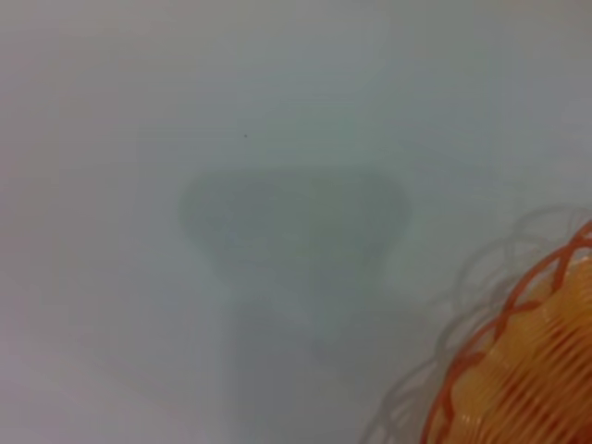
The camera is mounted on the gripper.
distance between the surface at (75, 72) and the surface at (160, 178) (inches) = 4
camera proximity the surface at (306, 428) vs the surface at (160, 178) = surface at (306, 428)
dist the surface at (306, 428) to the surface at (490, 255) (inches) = 5
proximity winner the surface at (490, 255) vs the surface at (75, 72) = surface at (490, 255)
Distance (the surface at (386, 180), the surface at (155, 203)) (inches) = 5
